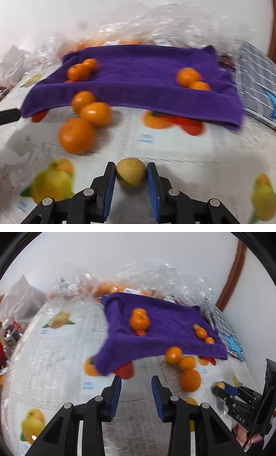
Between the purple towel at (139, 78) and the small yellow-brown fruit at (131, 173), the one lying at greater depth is the purple towel.
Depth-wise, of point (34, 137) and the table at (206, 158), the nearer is the table at (206, 158).
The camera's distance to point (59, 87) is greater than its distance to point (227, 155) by 5.9 centimeters.
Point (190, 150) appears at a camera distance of 14.2 centimeters.
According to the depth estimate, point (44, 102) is 20.1 centimeters from the camera.
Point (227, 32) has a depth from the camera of 25.3 centimeters.
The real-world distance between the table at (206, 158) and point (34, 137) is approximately 23.4 centimeters.
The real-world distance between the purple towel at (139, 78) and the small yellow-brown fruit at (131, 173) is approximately 19.2 centimeters.
